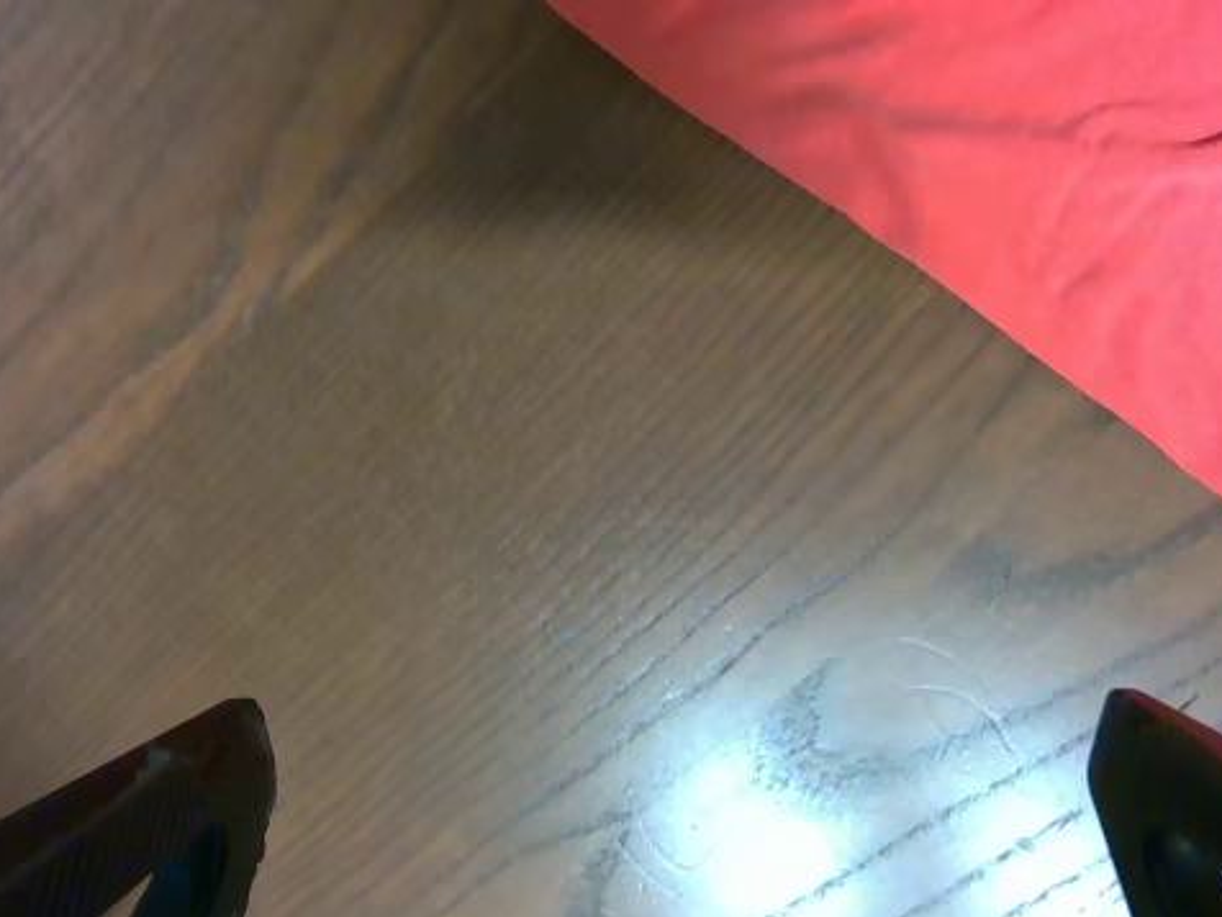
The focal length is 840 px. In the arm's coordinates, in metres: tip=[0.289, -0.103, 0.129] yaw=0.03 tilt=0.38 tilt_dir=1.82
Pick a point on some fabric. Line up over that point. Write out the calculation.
Fabric: at (1182, 175)
Going straight down, the gripper lands at: (720, 555)
Gap right in the picture ~ 0.117 m
Gap up in the picture ~ 0.101 m
Picture right, in the arm's axes = (cos(yaw), sin(yaw)) = (cos(0.03), sin(0.03)) = (1.000, 0.030)
Picture up, in the arm's axes = (-sin(yaw), cos(yaw)) = (-0.030, 1.000)
Move = gap right * picture right + gap up * picture up = 0.117 * (1.000, 0.030) + 0.101 * (-0.030, 1.000) = (0.114, 0.105) m
New position = tip + move = (0.289, -0.103) + (0.114, 0.105) = (0.403, 0.002) m
Length of the move = sqrt(0.114**2 + 0.105**2) = 0.155 m
Lined up to begin with (within 0.02 m)? 0.155 >= 0.02, so no
